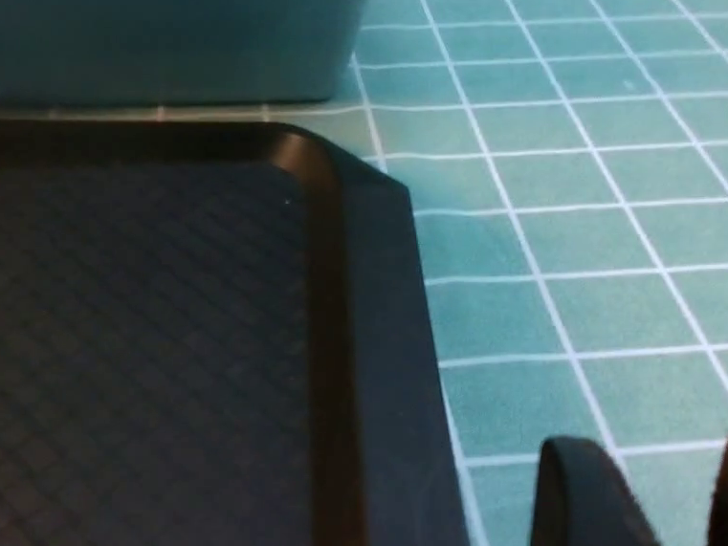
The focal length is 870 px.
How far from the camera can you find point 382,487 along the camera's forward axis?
0.23m

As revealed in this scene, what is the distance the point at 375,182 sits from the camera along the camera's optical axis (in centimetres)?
33.2

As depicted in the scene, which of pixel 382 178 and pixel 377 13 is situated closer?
pixel 382 178

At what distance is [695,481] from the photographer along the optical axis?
273mm

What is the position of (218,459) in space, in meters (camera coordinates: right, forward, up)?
(-0.043, 0.258, -0.056)

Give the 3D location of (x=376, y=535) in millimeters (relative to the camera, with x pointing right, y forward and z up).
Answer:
(3, 218, -66)

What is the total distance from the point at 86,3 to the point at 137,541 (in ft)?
0.72

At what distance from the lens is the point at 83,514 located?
24.1 centimetres

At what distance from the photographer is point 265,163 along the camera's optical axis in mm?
368

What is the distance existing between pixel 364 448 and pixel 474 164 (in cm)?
18.4

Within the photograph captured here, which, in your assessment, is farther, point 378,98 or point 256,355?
point 378,98

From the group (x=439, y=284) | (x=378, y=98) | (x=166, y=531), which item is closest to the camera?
(x=166, y=531)

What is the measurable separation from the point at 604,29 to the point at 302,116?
0.632 feet

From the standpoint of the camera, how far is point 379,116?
1.347ft

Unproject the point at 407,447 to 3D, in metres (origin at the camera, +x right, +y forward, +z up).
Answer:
(0.012, 0.240, -0.048)

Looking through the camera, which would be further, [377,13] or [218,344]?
[377,13]

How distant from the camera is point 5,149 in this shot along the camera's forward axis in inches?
14.14

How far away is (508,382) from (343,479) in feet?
0.25

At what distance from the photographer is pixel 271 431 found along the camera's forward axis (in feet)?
0.88

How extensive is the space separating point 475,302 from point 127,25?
0.606 feet

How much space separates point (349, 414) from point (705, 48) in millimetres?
337

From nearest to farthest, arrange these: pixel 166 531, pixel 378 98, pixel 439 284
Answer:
pixel 166 531 < pixel 439 284 < pixel 378 98

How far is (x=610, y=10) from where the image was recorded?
0.51 m
